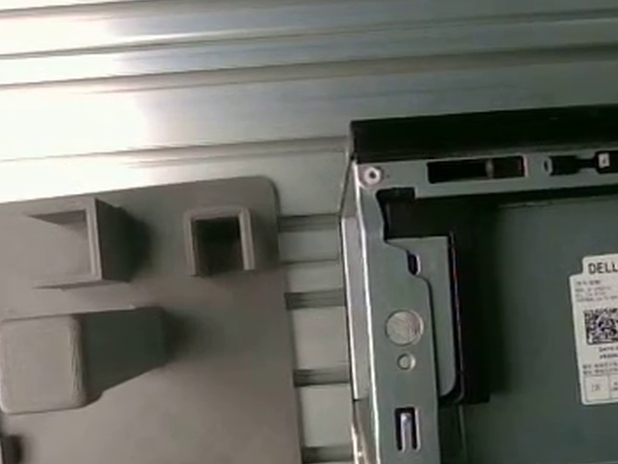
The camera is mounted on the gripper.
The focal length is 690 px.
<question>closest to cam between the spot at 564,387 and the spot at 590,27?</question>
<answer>the spot at 564,387</answer>
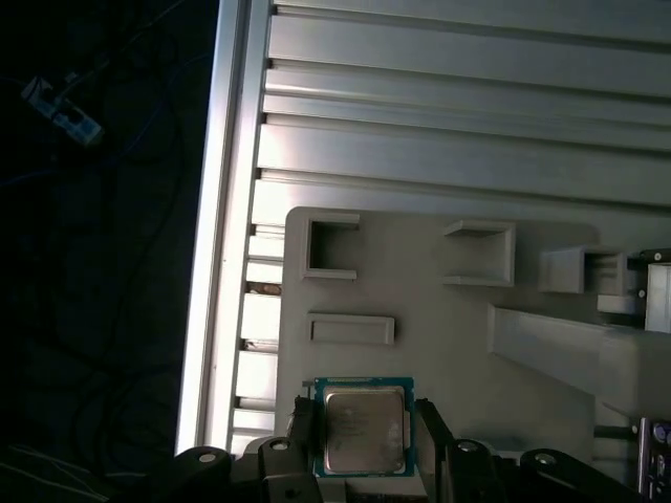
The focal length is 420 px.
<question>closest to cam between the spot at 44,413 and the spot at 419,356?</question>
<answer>the spot at 419,356</answer>
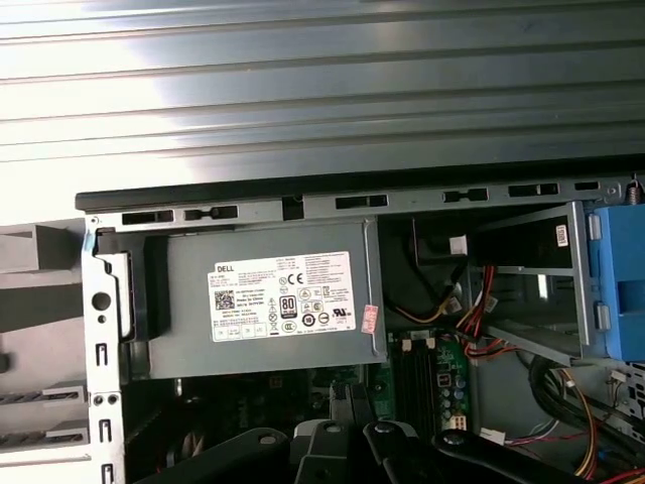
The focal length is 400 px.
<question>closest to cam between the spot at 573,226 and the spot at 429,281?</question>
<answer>the spot at 573,226</answer>
